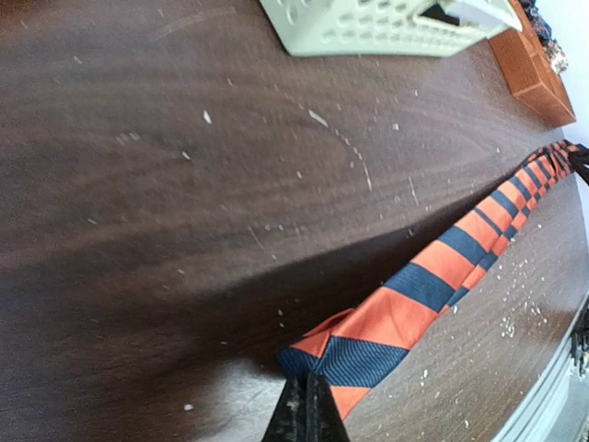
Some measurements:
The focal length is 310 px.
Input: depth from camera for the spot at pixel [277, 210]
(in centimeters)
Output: 14.1
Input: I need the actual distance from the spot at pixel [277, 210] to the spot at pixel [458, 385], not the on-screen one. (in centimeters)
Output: 18.3
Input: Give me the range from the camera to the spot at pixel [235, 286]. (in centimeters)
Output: 12.6
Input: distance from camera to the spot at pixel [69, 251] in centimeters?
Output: 9.5
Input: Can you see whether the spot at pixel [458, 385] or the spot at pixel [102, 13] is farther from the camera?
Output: spot at pixel [458, 385]
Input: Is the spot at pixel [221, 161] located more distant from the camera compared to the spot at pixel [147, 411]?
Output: Yes
